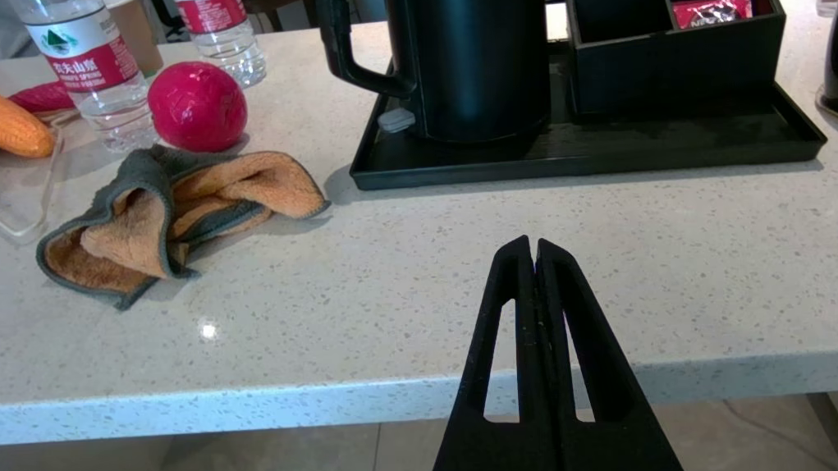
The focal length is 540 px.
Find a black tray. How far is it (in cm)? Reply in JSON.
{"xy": [747, 127], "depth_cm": 44.0}
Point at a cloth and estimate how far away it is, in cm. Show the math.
Location: (185, 197)
Opposite edges: (45, 272), (284, 153)
Apparent size = sqrt((284 - 45)^2 + (272 - 153)^2) = 267 px
Physical size ≈ 19.6 cm
Distance = focal length * physical size / apparent size = 540 * 19.6 / 267 = 39.6 cm
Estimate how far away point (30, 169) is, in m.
0.51
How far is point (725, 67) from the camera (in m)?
0.45
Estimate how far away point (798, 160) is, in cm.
40.5
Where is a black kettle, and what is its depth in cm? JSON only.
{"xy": [466, 80], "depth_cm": 42.2}
